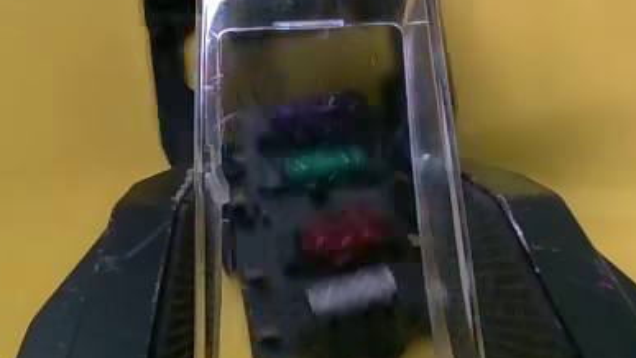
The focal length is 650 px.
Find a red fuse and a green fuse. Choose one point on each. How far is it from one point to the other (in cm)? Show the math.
Red fuse: pixel (349, 234), depth ≈ 10.0 cm
Green fuse: pixel (331, 163), depth ≈ 10.3 cm
Difference in the image plane ≈ 1.1 cm
Depth difference = 10.3 - 10.0 = 0.3 cm
Distance = √(difference in the image plane² + depth difference²) = √(1.1² + 0.3²) = 1.1 cm
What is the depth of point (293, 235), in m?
0.10
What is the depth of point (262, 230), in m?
0.10
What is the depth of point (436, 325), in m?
0.09
